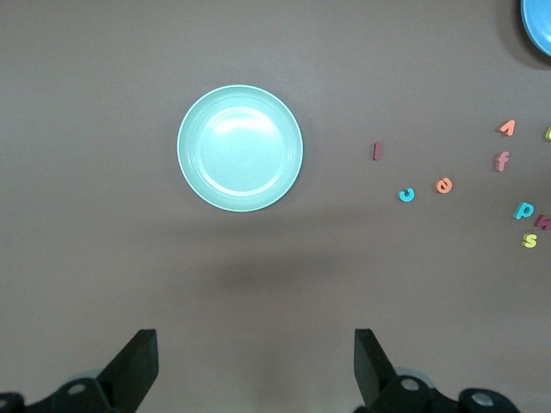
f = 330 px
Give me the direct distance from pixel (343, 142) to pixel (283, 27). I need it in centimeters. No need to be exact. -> 20 cm
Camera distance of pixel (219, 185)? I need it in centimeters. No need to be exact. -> 55 cm
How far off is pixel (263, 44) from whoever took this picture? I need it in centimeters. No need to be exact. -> 52 cm
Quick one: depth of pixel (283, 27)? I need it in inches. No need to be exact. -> 20 in
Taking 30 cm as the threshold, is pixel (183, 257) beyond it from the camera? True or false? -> True
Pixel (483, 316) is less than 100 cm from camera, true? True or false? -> True
